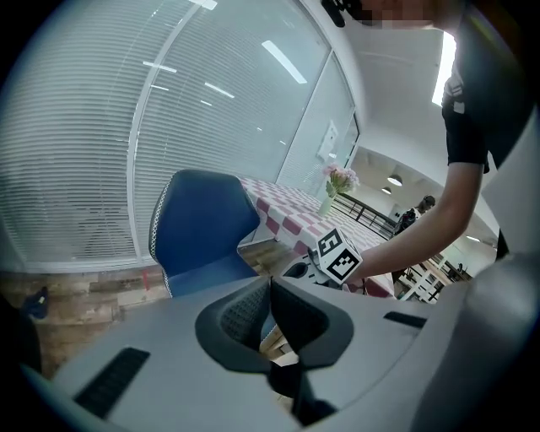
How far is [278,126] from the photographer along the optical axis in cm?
94.0

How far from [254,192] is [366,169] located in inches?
184.26

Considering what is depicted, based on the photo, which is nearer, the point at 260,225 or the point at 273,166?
the point at 273,166

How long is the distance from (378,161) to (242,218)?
4791 millimetres

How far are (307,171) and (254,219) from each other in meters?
1.219

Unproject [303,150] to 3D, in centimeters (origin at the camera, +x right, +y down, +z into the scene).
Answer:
(35.0, -69.3, 129.3)

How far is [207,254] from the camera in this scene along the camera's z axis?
0.501 m

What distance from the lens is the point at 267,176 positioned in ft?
3.760

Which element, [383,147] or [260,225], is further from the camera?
[383,147]

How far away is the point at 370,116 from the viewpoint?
217.8 centimetres

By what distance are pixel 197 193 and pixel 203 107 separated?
1.836 feet

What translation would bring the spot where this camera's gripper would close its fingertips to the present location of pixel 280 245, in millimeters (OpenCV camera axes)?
(122, 405, 1687)

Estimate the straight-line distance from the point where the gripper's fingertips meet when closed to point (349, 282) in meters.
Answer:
0.247

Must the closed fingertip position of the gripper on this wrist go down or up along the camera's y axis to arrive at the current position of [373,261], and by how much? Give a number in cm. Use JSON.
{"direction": "down", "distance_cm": 5.6}

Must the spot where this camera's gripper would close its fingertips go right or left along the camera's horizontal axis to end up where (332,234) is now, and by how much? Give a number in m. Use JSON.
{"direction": "right", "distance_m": 0.118}

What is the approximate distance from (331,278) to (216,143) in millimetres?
876

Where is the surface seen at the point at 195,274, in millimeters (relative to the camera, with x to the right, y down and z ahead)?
(-317, 256, 453)

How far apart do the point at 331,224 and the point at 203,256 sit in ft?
2.236

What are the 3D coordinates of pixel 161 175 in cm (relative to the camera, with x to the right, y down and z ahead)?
(-62.0, -21.7, 57.0)

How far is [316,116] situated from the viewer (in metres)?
1.147

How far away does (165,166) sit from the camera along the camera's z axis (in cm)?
56.5

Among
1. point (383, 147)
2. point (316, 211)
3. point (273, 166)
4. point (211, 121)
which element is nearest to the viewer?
point (211, 121)

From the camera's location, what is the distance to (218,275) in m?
0.506

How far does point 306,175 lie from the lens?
5.218 ft

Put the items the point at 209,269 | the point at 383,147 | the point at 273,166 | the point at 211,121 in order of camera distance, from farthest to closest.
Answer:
the point at 383,147 → the point at 273,166 → the point at 211,121 → the point at 209,269

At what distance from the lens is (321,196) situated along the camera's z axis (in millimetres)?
2335
